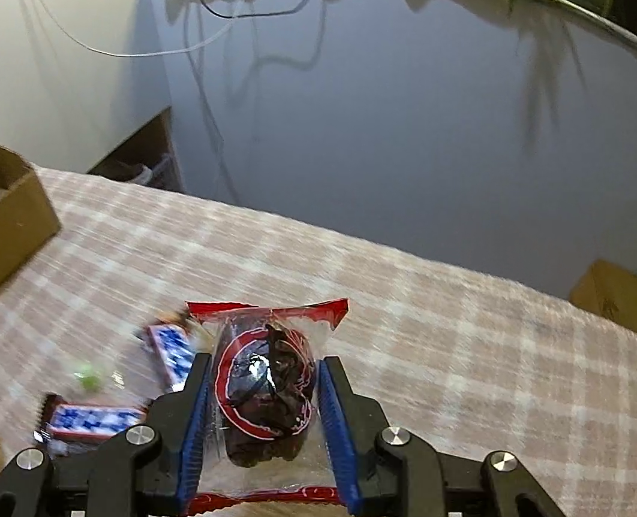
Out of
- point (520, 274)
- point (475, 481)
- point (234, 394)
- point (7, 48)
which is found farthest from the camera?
point (520, 274)

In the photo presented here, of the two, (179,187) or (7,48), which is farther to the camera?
(179,187)

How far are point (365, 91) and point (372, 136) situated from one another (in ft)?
0.282

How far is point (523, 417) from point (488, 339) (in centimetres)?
5.5

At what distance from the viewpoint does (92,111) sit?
518mm

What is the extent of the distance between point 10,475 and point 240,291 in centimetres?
18.7

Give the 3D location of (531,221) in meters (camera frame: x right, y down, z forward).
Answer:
(0.411, -0.072, 0.624)

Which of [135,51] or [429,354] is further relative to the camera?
[135,51]

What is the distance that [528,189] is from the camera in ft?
1.921

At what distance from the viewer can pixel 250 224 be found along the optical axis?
0.891 ft

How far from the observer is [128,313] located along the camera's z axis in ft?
0.699

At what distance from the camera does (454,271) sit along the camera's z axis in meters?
0.248

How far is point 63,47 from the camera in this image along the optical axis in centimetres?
40.4

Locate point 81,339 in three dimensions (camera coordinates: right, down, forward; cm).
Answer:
(-15.0, 5.1, 19.7)

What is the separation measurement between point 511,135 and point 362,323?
1.643 ft

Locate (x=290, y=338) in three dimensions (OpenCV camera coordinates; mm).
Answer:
(-8, 23, 105)

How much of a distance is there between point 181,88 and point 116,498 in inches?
31.02

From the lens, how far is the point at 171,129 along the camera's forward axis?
0.768m

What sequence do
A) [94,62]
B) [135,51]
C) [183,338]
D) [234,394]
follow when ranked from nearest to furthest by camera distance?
[234,394]
[183,338]
[94,62]
[135,51]

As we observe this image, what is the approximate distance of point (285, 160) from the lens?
0.737 m

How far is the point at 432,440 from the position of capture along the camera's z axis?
0.557 feet

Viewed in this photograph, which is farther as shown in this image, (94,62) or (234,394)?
(94,62)

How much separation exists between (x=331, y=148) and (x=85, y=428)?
0.631 metres
